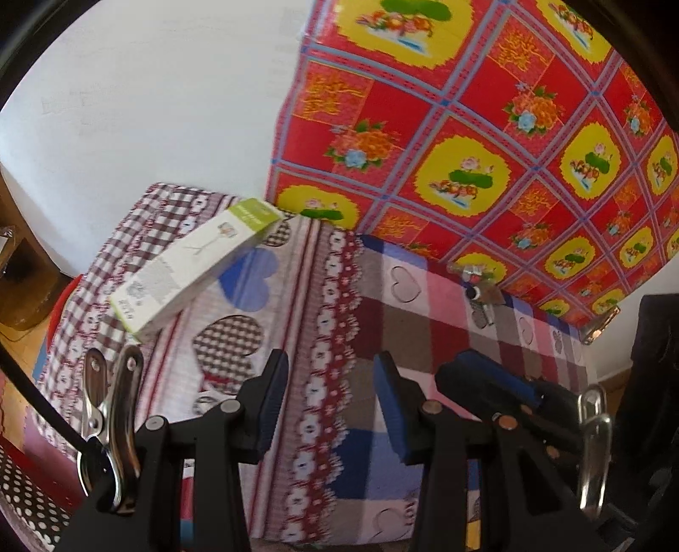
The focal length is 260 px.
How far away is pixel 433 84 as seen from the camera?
17.2 centimetres

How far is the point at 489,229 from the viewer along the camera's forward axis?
321 millimetres

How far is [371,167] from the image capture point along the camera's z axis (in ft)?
0.906

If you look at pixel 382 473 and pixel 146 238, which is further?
pixel 146 238

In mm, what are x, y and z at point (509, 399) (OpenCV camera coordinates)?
(79, 48, 86)

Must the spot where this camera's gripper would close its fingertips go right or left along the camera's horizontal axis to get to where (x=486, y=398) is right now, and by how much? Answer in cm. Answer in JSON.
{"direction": "right", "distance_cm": 6.8}

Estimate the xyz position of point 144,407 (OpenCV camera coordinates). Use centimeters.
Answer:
(-17.8, 11.4, 18.6)

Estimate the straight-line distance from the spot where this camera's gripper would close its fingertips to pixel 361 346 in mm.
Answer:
166

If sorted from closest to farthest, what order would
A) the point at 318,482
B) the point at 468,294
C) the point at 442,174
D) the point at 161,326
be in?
the point at 318,482
the point at 161,326
the point at 442,174
the point at 468,294

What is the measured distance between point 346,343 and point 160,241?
0.858ft

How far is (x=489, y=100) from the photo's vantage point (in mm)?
168

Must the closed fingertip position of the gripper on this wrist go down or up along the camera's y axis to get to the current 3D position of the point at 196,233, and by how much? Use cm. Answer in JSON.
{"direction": "up", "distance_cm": 9.6}

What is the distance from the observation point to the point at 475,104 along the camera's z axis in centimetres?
17.8

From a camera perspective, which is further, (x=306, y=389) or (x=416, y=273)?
(x=416, y=273)

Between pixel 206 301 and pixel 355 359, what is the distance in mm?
176

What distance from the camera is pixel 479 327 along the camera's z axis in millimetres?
359

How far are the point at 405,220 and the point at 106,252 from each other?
1.350 ft

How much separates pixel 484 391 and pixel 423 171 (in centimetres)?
25.7

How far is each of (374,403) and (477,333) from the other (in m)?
0.211

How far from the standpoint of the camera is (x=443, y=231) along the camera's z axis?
346 mm

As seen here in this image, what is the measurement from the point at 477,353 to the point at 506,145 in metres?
0.241

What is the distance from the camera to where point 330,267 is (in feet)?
1.085

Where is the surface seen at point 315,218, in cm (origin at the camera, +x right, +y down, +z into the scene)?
(-1.8, -10.4, 36.6)

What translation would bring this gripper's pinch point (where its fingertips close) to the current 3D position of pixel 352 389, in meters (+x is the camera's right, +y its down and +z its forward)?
(0.025, 0.070, 0.131)

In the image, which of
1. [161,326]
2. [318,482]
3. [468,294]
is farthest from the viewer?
[468,294]

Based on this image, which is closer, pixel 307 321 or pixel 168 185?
pixel 307 321

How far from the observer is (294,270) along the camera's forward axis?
31.3 centimetres
